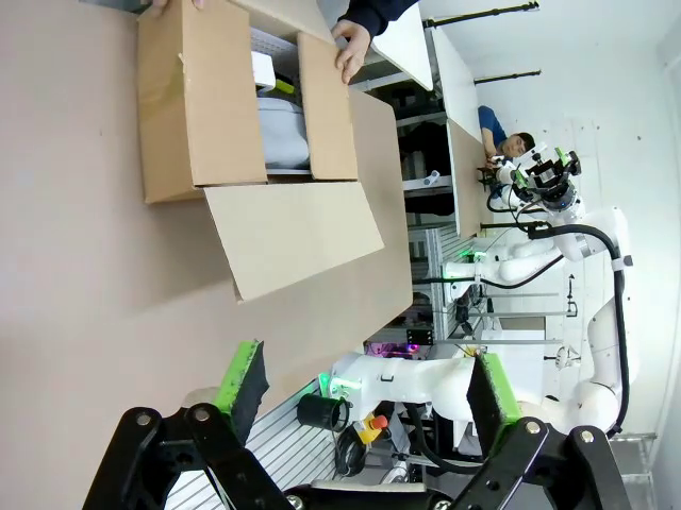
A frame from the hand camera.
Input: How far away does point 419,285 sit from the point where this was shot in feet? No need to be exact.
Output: Around 6 ft.
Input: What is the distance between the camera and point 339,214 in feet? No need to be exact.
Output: The depth is 2 ft.
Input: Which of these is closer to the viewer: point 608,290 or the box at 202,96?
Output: The box at 202,96 sits closer.
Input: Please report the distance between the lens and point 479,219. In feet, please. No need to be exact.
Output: It's 7 ft away.
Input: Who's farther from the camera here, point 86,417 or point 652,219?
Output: Point 652,219 is farther.
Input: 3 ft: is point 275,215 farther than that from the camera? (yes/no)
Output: no
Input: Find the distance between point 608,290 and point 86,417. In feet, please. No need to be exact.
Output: Somewhere around 12 ft.
